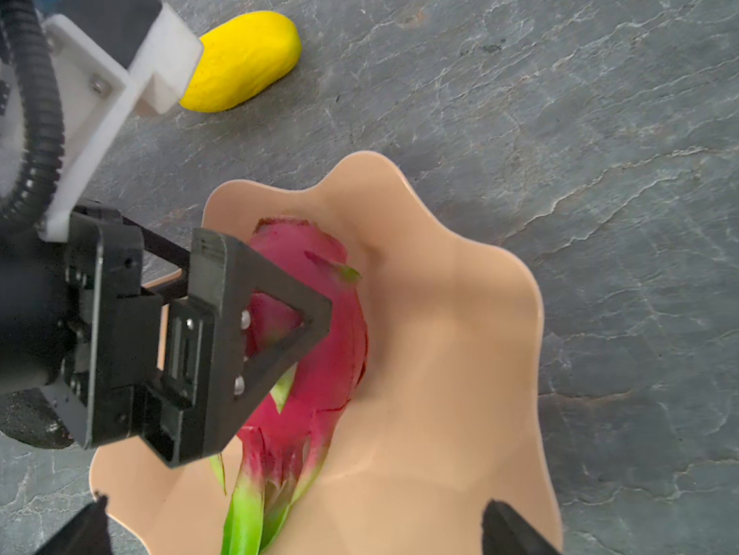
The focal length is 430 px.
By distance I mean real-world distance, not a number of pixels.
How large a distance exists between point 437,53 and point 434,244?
0.532 ft

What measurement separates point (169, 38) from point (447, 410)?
0.647ft

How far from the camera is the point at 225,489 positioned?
0.804ft

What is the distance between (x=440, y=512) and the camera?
0.213m

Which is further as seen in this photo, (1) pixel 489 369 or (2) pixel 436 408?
(2) pixel 436 408

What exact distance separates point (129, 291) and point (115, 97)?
2.36 inches

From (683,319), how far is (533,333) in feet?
0.305

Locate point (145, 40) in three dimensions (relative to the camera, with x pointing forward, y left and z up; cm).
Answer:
(13.3, 7.5, 7.4)

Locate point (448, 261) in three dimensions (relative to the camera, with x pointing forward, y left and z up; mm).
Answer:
(222, -37, 7)

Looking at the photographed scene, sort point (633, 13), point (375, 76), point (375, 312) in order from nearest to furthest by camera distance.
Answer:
point (375, 312) < point (633, 13) < point (375, 76)

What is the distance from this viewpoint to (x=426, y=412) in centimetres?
23.5

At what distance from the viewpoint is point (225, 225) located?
0.872 ft

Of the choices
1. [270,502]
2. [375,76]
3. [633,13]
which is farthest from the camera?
[375,76]

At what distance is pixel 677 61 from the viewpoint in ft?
0.874

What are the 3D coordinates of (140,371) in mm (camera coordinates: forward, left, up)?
(128, 74, -28)

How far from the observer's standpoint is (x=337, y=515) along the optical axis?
0.772 ft

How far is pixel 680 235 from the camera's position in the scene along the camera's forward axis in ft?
0.792

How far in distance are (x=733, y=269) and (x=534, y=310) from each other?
11.3 cm

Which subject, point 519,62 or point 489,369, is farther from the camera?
point 519,62

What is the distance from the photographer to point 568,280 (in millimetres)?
250

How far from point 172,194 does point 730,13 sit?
1.263ft

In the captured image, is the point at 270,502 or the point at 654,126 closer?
the point at 270,502

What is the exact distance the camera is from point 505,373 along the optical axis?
0.656ft
